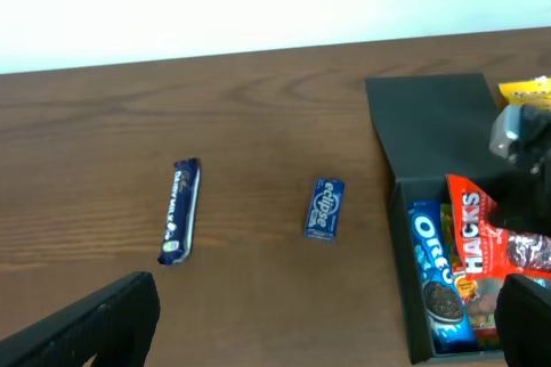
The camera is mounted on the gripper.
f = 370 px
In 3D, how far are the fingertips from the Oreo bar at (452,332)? I estimate 31.9 cm.
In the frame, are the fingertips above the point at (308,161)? Nope.
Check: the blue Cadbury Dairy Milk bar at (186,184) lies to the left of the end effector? Yep.
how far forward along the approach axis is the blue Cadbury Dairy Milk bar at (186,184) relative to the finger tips Around 35.0 cm to go.
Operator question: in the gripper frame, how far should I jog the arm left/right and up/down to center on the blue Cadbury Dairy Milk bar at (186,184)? Move the gripper 18.1 cm to the left and 16.7 cm down.
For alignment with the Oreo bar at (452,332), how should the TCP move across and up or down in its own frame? Aligning the claw with the Oreo bar at (452,332) in the gripper's own frame takes 12.4 cm to the right and 23.4 cm down.
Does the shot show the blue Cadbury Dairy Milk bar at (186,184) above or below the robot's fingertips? In the shot, the blue Cadbury Dairy Milk bar at (186,184) is above the robot's fingertips.
